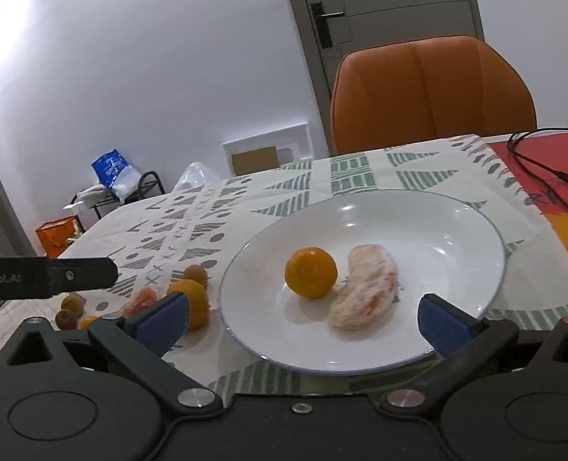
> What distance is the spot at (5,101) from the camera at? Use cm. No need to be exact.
194 centimeters.
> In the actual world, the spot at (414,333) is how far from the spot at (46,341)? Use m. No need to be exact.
0.20 meters.
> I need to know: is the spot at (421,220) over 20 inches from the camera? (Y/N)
N.
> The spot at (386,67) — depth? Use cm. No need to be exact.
72 centimeters.
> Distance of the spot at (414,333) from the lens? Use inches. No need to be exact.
8 inches.
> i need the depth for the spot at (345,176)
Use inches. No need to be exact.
18 inches.
